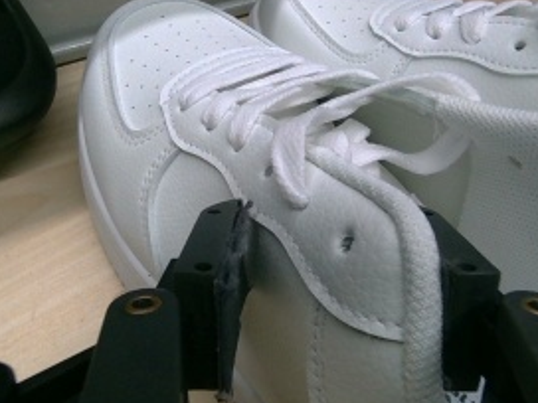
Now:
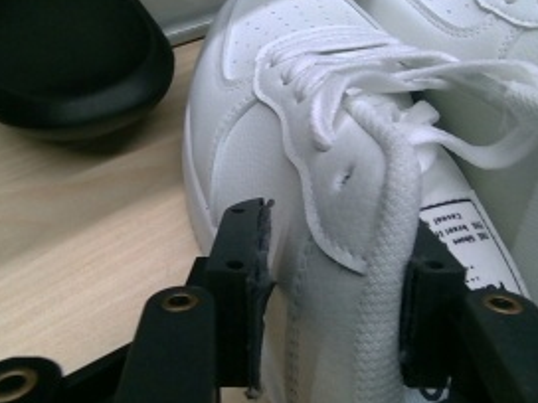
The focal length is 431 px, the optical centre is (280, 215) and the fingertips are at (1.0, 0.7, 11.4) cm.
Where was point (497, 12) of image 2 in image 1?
[388, 40]
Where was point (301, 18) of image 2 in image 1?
[190, 46]
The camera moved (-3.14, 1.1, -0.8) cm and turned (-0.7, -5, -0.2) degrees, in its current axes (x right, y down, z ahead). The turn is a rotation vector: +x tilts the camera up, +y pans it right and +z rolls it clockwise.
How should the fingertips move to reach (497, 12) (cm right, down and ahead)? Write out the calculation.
Match in image 1: (388, 40)
Lens distortion: small
Without the rotation = (388, 40) rotated by (0.7, 5, 0.2) degrees = (430, 30)
Disparity in x = 430 - 497 = -67 px
Pixels from centre = 430 - 280 = 150 px
Depth = (focal length × move right - pixels from centre × move ahead) / disparity = (431 × (-3.14) - 150 × (-0.8)) / (-67) = (-1353.34 - (-120)) / (-67) = -1233.34 / (-67) = 18.4 cm
Right of the camera = (x - centre x) × depth / focal length = (497 - 280) × 18.4 / 431 = 9.3 cm
Down from the camera = (y - centre y) × depth / focal length = (12 - 215) × 18.4 / 431 = -8.7 cm
From the fingertips = (right, down, depth) - fingertips = (9.3, -8.7, 18.4) - (1.0, 0.7, 11.4) = (8.3, -9.4, 7.0) cm
Between the fingers? no
